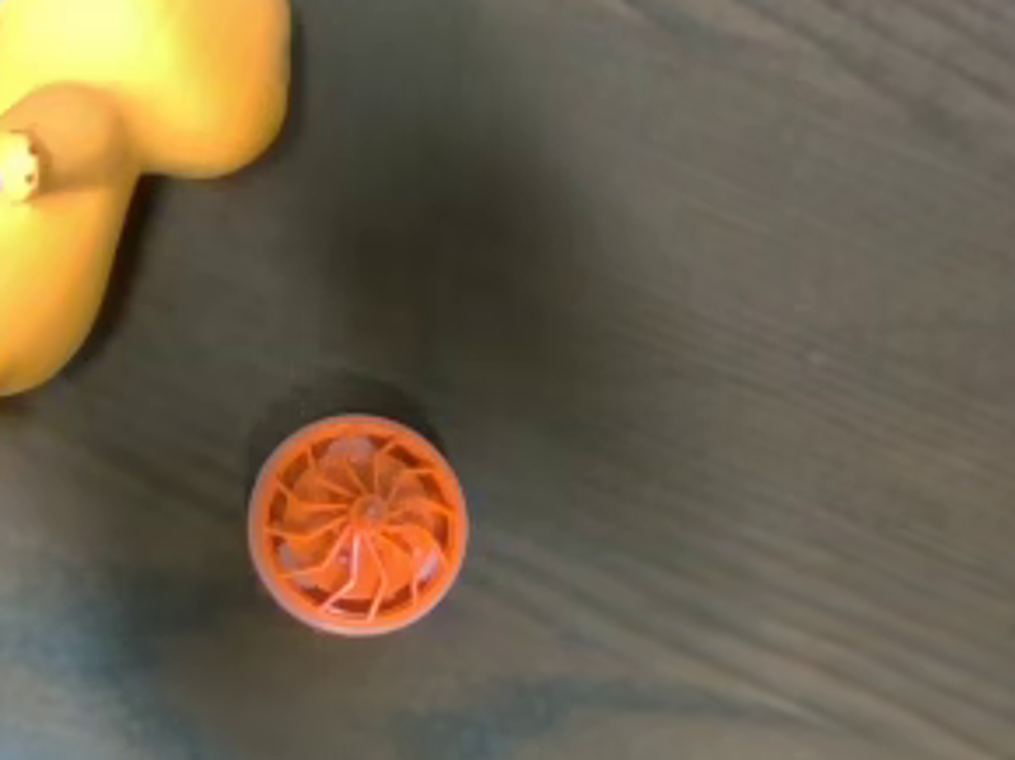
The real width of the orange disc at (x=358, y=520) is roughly 51 millimeters.
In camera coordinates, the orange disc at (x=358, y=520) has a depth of 260 millimeters.
